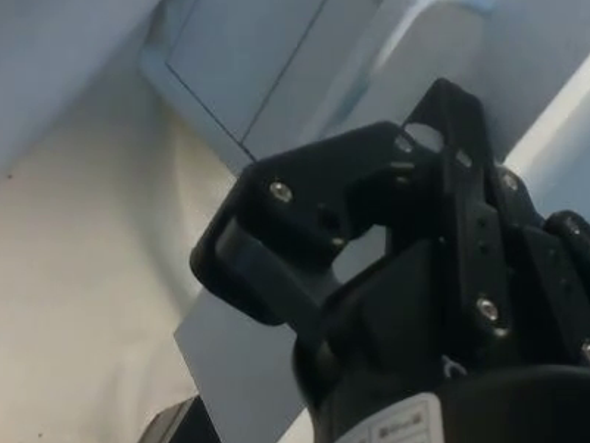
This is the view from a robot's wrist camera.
how far away is the point at (x=144, y=195) from the camera in this shot
[centimetres] Just the number.
Answer:
68.9
Straight-line distance, the point at (x=116, y=359) to the point at (x=6, y=15), in centimetres? Just the number.
Answer:
46.5
Can you tell if the point at (x=116, y=359) is more than 100 cm away from the camera?
Answer:
No.
I'd like the distance from the camera to the point at (x=139, y=430). [centimetres] Just the number.
Answer:
99.1
Depth reading at the point at (x=315, y=69), in centimetres? Just the number.
Answer:
49.0
Report the depth value at the point at (x=6, y=15). [centimetres] Just the number.
Answer:
47.0
camera to the point at (x=130, y=284) distance pls
[centimetres] Just the number.
Answer:
77.6
